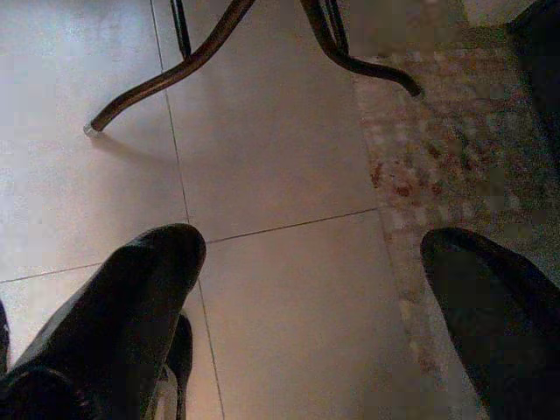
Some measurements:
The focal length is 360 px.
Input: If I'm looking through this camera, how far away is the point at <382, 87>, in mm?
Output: It's roughly 762 millimetres from the lens.
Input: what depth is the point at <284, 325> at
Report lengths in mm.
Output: Its depth is about 641 millimetres.
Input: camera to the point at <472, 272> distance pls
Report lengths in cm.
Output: The camera is 8.0 centimetres from the point at <472, 272>.
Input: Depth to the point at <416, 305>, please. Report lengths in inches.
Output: It's 27.5 inches away.
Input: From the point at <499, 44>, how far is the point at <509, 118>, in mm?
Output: Roughly 183 millimetres in a straight line.
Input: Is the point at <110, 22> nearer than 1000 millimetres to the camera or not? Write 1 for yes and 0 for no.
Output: 1
